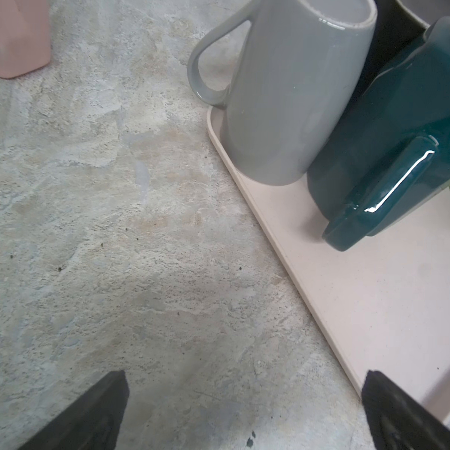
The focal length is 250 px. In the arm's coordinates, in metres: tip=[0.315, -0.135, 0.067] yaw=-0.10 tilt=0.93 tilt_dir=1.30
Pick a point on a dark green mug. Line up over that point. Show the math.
Dark green mug: pixel (448, 99)
Where the gripper would land: (218, 379)
Gap right in the picture ≈ 0.089 m
Gap up in the picture ≈ 0.112 m
Picture right, in the arm's axes = (cos(yaw), sin(yaw)) = (cos(-0.10), sin(-0.10)) = (0.995, -0.100)
Picture up, in the arm's axes = (-sin(yaw), cos(yaw)) = (0.100, 0.995)
Move = gap right × picture right + gap up × picture up = 0.089 × (0.995, -0.100) + 0.112 × (0.100, 0.995) = (0.100, 0.103) m
Target = tip + move = (0.315, -0.135) + (0.100, 0.103) = (0.415, -0.032) m
Length of the move = √(0.100² + 0.103²) = 0.144 m
Lined up before moving (within 0.02 m)? 0.144 ≥ 0.02, so no
